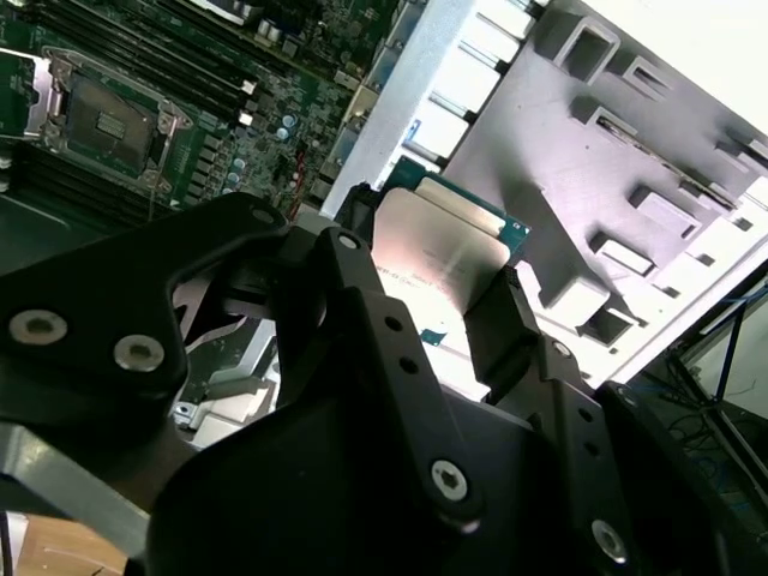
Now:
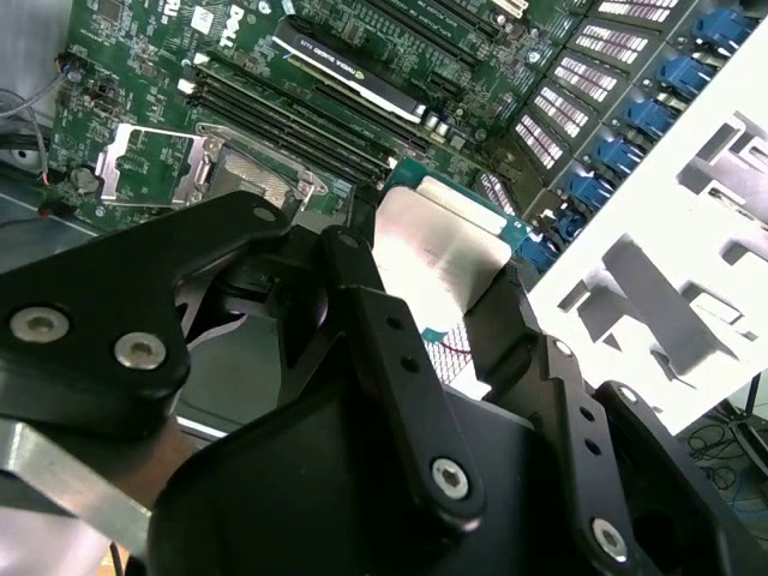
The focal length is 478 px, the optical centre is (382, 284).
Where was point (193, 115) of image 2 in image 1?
[38, 37]
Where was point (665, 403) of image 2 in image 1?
[589, 367]
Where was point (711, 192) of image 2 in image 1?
[599, 121]
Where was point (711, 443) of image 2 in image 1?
[690, 434]
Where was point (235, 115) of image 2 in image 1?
[81, 36]
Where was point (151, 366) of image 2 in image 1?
on the gripper
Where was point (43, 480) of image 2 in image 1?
on the gripper
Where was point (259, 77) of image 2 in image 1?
out of view
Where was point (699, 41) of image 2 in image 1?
out of view
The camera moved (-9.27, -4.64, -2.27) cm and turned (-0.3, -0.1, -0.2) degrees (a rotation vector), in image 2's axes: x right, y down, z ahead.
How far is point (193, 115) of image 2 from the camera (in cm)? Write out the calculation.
Match in image 1: (38, 37)
Lens distortion: small
Without the rotation = (38, 37) rotated by (0.3, 0.1, 0.2) degrees = (39, 33)
Shift in x = 39 - 193 = -154 px
Pixels from centre = 39 - 382 = -343 px
Depth = (focal length * move right - pixels from centre * move ahead) / shift = (478 * (-9.27) - (-343) * (-2.27)) / (-154) = (-4431.06 - 778.61) / (-154) = -5209.67 / (-154) = 33.8 cm
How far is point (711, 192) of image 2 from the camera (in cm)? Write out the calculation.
Match in image 1: (599, 121)
Lens distortion: small
Without the rotation = (599, 121) rotated by (0.3, 0.1, 0.2) degrees = (601, 119)
Shift in x = 601 - 711 = -110 px
Pixels from centre = 601 - 382 = 219 px
Depth = (focal length * move right - pixels from centre * move ahead) / shift = (478 * (-9.27) - 219 * (-2.27)) / (-110) = (-4431.06 - (-497.13)) / (-110) = -3933.93 / (-110) = 35.8 cm
